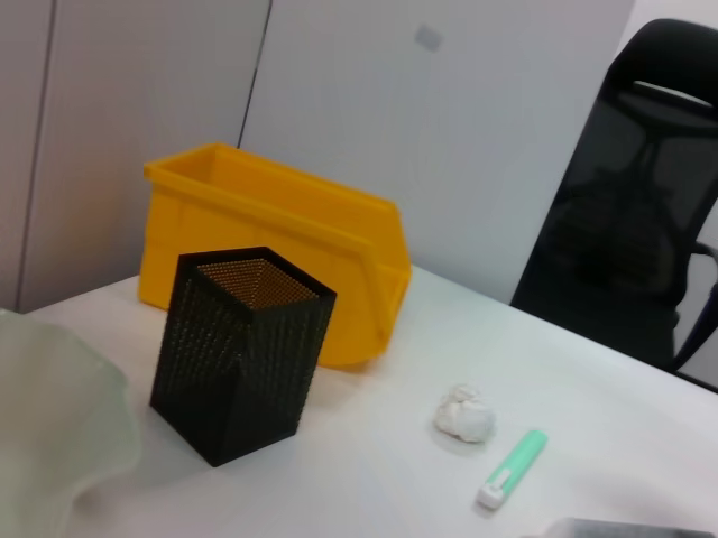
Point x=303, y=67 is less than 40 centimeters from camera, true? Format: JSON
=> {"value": false}
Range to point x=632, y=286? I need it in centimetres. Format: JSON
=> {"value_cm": 202.6}
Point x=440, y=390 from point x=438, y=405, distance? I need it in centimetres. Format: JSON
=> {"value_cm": 2.5}
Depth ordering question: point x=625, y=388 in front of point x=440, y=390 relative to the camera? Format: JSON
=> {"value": false}
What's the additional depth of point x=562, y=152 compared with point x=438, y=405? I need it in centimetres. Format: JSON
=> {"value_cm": 24.3}
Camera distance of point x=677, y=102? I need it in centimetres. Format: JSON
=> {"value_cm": 195.5}
